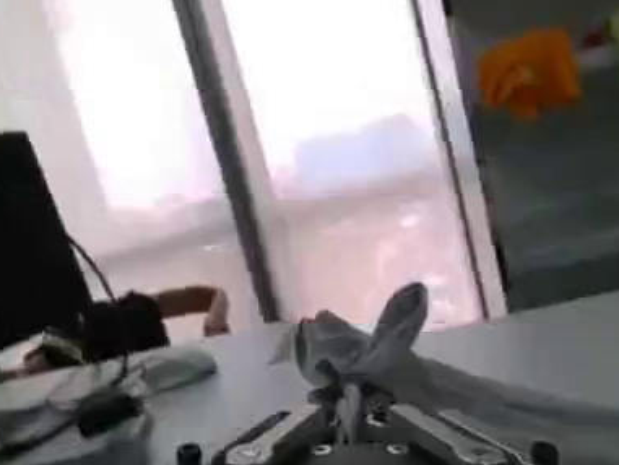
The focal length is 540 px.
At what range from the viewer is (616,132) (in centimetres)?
139.9

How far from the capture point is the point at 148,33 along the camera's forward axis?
185.3cm

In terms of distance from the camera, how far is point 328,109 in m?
1.75

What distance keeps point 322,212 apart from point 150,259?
0.67 metres

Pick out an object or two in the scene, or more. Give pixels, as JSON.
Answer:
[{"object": "shirt", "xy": [356, 340]}]

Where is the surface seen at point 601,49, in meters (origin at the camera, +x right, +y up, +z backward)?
(0.574, 0.358, -1.061)

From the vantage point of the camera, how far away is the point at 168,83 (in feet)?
6.12

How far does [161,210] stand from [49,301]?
109.7 cm

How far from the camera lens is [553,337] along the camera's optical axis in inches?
20.46

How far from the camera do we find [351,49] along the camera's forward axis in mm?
1707

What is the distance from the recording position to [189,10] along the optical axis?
5.914 ft

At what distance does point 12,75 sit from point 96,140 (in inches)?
15.20

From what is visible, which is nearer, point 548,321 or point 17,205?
point 548,321

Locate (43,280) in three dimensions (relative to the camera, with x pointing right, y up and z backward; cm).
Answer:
(-42.5, -7.7, -85.4)

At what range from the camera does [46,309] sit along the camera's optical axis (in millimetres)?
852

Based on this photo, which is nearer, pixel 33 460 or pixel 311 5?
pixel 33 460

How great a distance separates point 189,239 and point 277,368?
1338 mm

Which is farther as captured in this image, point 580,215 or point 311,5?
point 311,5
